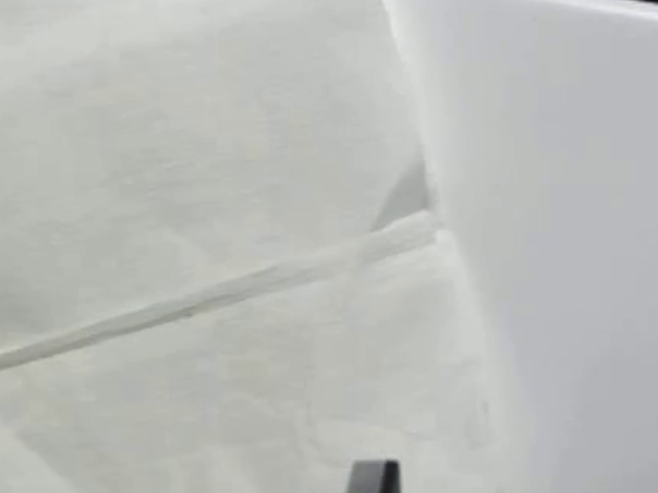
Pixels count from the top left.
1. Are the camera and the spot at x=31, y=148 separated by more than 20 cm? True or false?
true
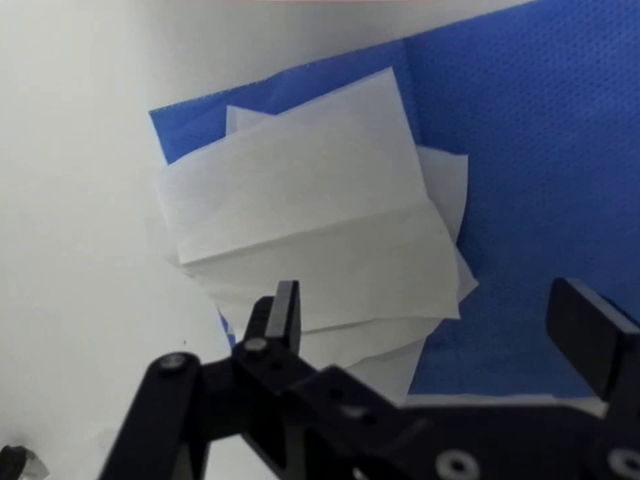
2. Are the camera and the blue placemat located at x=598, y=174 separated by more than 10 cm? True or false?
true
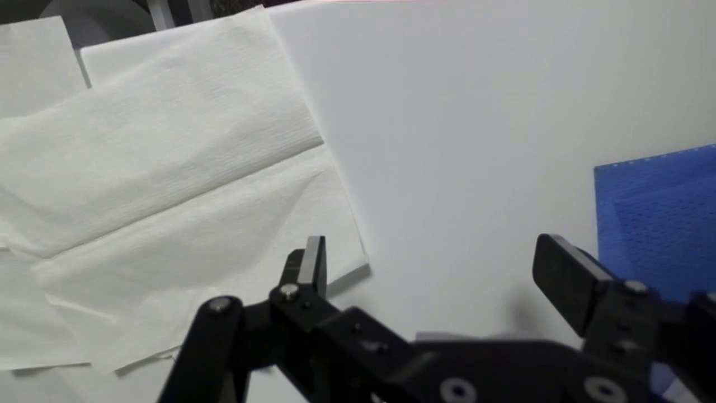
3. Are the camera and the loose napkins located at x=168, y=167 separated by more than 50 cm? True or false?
false
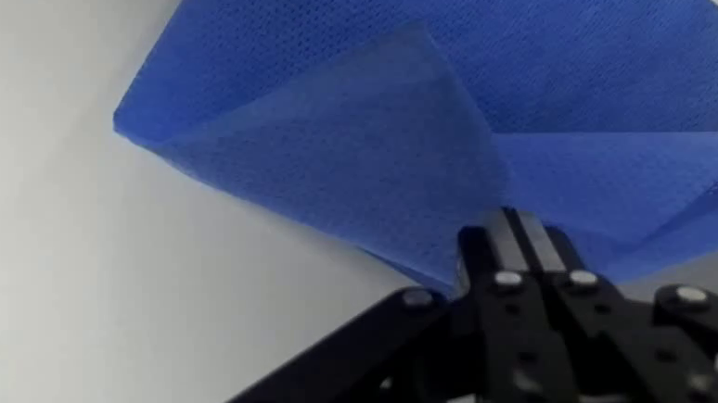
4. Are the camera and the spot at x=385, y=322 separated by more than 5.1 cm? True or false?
true
